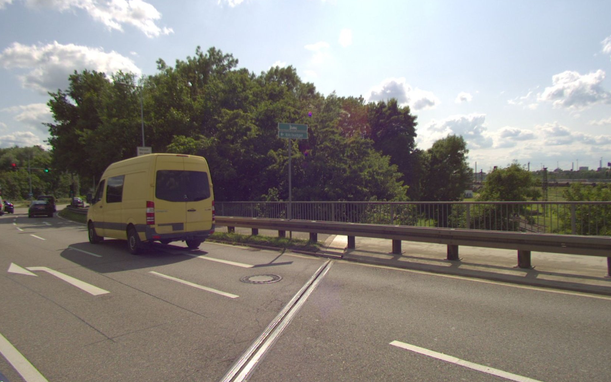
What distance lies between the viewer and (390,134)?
170 feet

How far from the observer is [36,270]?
8.14 m

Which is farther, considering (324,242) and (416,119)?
(416,119)

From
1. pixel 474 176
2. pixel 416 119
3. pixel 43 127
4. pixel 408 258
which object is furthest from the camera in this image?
pixel 474 176

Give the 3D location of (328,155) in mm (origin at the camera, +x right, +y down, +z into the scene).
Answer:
(1147, -1761, 19245)

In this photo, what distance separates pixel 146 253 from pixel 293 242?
13.1ft

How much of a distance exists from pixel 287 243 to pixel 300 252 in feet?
3.24

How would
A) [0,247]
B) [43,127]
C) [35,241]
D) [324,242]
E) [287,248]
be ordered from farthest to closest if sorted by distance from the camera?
[43,127]
[35,241]
[0,247]
[324,242]
[287,248]

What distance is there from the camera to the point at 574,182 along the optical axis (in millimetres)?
20809

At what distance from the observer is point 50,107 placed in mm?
36294

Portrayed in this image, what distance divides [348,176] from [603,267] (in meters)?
12.6

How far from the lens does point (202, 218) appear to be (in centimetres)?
962

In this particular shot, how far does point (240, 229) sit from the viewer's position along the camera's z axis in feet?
41.2

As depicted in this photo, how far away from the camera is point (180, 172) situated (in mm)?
9176

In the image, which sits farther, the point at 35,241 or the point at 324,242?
the point at 35,241

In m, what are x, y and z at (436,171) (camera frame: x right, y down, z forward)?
(23.13, -3.29, 67.29)

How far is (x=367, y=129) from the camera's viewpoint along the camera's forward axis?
57357mm

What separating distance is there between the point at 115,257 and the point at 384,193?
23.3 meters

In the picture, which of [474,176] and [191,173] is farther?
[474,176]

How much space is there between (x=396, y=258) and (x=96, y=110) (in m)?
32.2

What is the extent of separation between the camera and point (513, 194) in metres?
35.0

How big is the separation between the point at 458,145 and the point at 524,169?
29782mm

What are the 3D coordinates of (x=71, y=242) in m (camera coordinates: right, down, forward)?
(-8.80, 1.89, 14.05)
